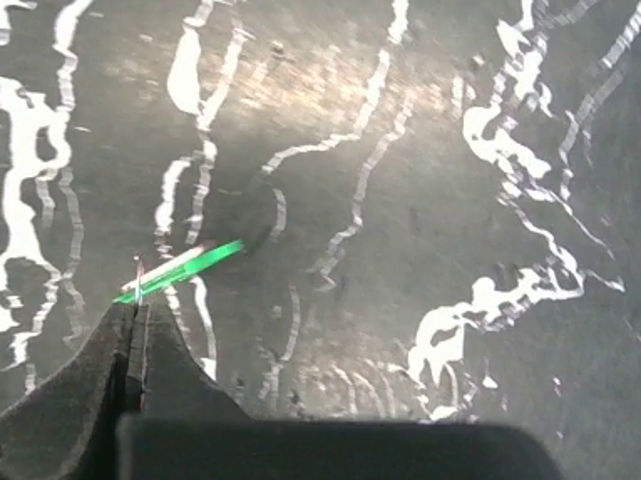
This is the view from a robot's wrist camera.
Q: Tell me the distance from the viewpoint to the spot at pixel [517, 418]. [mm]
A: 269 mm
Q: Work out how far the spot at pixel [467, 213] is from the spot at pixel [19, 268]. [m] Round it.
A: 0.16 m
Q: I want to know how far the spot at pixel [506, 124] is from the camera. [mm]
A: 255 mm
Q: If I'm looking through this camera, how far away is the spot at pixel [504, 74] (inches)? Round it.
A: 10 in
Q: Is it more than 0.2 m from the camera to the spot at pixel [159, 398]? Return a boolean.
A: false
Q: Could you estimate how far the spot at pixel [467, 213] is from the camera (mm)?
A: 258 mm
